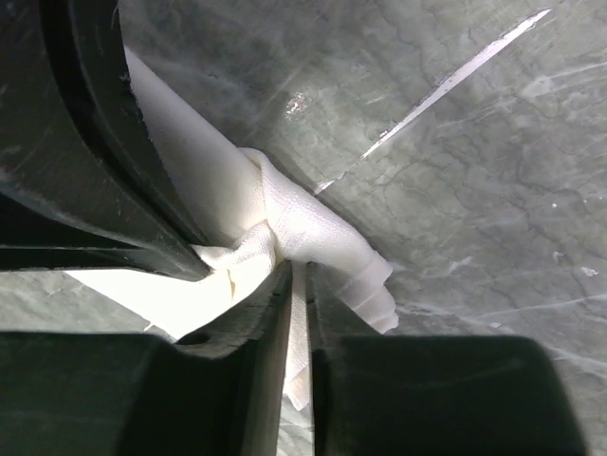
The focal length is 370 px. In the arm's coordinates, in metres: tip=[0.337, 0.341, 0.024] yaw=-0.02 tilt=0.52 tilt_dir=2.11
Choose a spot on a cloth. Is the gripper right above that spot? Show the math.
Cloth: at (264, 220)
Going straight down, the gripper lands at: (297, 272)
Gap right in the image: about -0.013 m
Gap up in the image: about 0.022 m
Image right, in the arm's axes = (cos(yaw), sin(yaw)) = (cos(-0.02), sin(-0.02)) = (1.000, -0.020)
Image up, in the arm's axes = (-sin(yaw), cos(yaw)) = (0.020, 1.000)
Move = gap right * image right + gap up * image up = -0.013 * (1.000, -0.020) + 0.022 * (0.020, 1.000) = (-0.013, 0.022) m
Target = tip + move = (0.337, 0.341) + (-0.013, 0.022) = (0.324, 0.363) m
Length of the move = sqrt((-0.013)^2 + 0.022^2) = 0.026 m
Lined up (within 0.02 m)? 0.026 >= 0.02, so no
